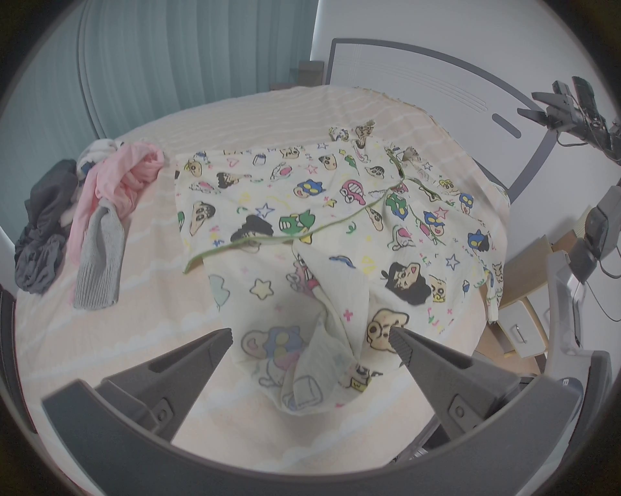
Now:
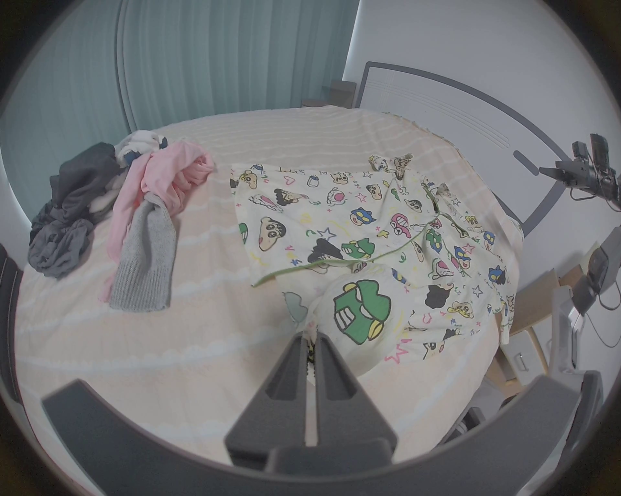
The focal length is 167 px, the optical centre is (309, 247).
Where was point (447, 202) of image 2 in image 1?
[418, 168]
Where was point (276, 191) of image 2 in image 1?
[218, 175]
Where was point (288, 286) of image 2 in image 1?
[213, 269]
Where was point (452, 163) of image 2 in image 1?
[424, 129]
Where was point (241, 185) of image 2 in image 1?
[183, 174]
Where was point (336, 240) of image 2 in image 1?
[273, 215]
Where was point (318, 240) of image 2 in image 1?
[248, 217]
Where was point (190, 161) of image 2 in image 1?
[136, 160]
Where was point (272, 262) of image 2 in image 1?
[197, 246]
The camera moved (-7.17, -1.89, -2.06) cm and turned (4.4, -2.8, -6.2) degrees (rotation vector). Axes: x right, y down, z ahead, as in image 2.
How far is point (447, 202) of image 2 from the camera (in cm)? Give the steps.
Match in image 1: (418, 168)
Lens distortion: too large to triangulate
Depth by eye ≈ 38.0 cm
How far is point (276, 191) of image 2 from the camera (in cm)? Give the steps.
Match in image 1: (218, 175)
Lens distortion: too large to triangulate
Depth by eye ≈ 29.5 cm
